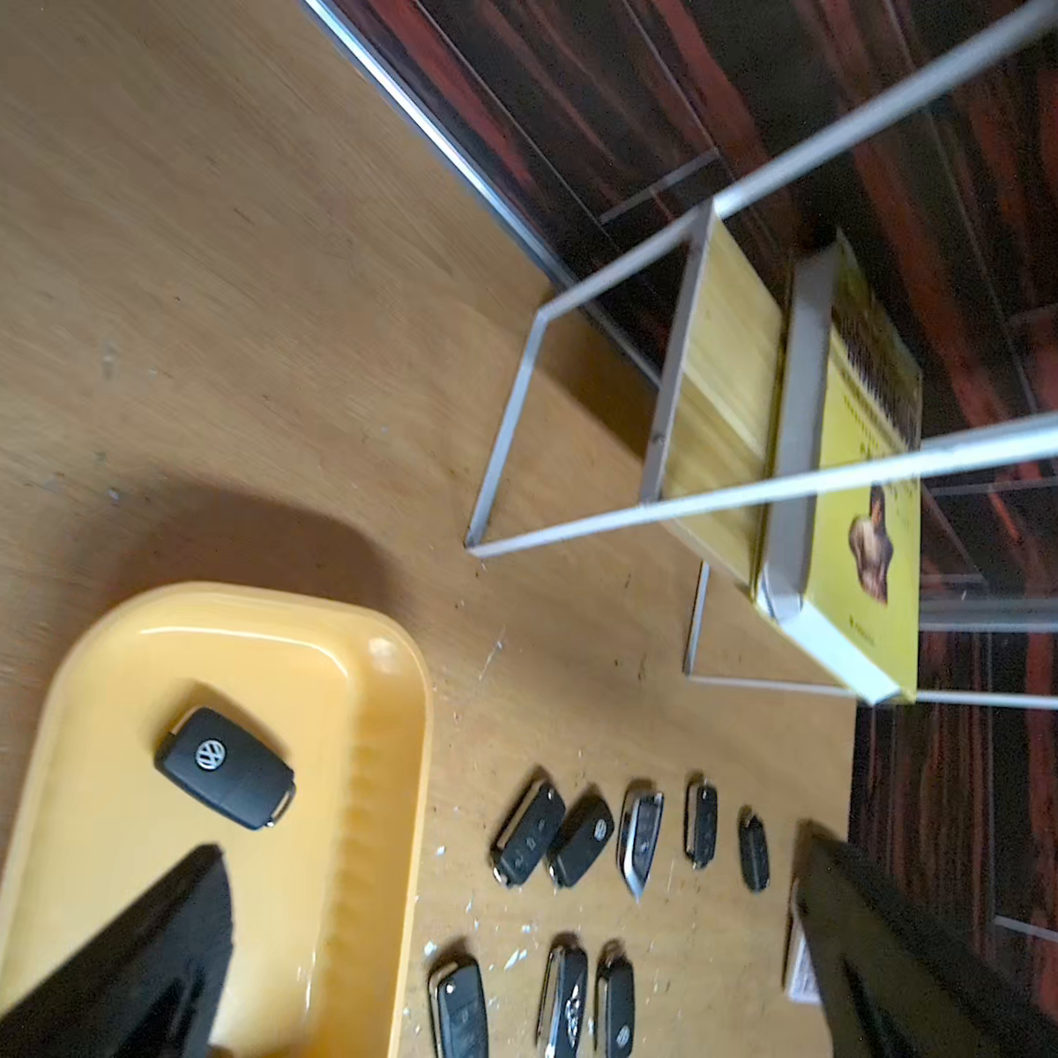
Input: Measure the small black key near <214, 758> for me, longest side. (Unit: millimeters)
Output: 70
Input: camera to the small black key near <214, 758> distance pls
(Unit: millimeters)
Output: 289
